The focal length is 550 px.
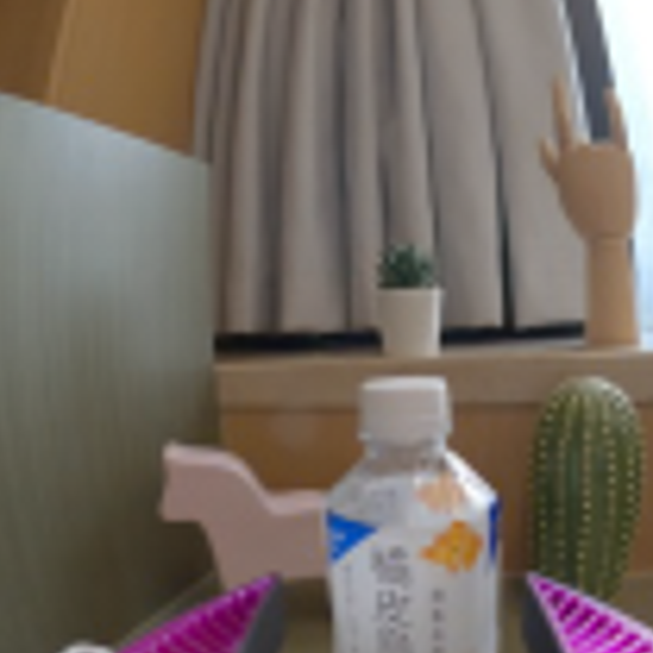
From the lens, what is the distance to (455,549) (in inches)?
6.27

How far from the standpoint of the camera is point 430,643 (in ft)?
0.519

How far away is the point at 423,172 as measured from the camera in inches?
28.68

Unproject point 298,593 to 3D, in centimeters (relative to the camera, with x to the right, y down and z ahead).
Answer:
(-3.1, 23.7, 45.3)

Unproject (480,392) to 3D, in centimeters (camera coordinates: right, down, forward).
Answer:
(12.8, 5.4, 44.4)

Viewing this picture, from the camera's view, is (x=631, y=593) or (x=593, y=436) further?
(x=631, y=593)

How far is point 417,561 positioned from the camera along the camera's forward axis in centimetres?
15.9

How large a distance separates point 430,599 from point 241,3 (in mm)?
1019

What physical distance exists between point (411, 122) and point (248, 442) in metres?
0.486

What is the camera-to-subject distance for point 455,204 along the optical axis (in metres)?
0.722

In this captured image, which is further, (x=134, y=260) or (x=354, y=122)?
(x=354, y=122)

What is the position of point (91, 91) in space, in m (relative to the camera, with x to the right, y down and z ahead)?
(-0.360, -0.353, 0.712)

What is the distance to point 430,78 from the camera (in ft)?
2.442

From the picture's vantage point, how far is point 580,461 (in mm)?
334

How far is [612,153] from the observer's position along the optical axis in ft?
1.567

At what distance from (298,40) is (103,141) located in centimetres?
51.2

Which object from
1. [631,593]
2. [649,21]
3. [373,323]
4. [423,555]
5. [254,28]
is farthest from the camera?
[649,21]

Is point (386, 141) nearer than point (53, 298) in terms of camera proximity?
No

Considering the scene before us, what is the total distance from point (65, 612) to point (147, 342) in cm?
22.9

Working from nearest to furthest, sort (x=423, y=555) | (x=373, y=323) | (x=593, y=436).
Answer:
1. (x=423, y=555)
2. (x=593, y=436)
3. (x=373, y=323)

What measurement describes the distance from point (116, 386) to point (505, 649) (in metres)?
0.352

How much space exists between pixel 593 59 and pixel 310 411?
2.687ft

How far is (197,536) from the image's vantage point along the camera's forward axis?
493mm
